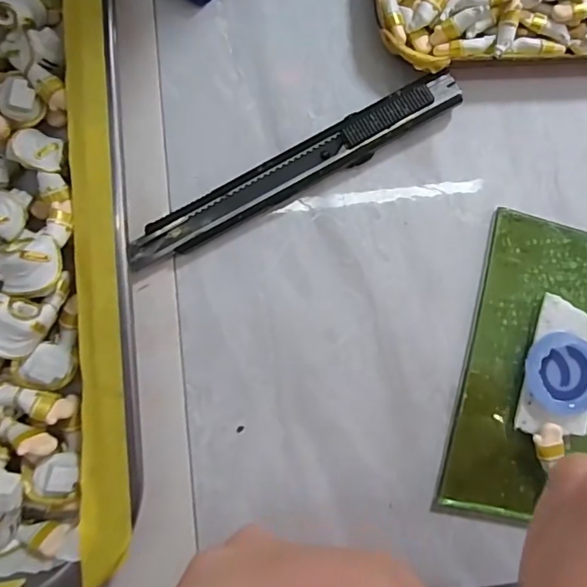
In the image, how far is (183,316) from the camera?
0.189 m

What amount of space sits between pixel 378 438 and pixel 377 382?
0.020m

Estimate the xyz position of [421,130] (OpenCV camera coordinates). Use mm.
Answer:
(49, -62, 176)

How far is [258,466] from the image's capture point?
0.619ft

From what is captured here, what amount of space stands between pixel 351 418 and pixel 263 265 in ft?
0.209

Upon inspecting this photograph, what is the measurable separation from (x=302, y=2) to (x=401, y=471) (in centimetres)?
18.0

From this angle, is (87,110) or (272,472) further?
(272,472)

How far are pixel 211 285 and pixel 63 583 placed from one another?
0.321 feet

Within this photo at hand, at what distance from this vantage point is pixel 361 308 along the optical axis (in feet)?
0.598

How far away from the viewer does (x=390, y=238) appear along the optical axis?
0.180 metres

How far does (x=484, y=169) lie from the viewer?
17.5 cm

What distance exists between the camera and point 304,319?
0.604 ft

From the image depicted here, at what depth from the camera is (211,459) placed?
0.191 m

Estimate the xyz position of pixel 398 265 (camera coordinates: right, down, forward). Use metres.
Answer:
(0.040, -0.011, 0.180)

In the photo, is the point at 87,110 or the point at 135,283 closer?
the point at 87,110

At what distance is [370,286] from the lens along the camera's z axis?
0.182 metres

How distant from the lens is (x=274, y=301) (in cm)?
18.5

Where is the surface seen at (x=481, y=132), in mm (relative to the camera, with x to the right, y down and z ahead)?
(72, -62, 174)

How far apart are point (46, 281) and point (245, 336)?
6.6 centimetres

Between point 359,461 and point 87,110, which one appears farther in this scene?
point 359,461

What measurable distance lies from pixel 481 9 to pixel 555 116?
0.051m
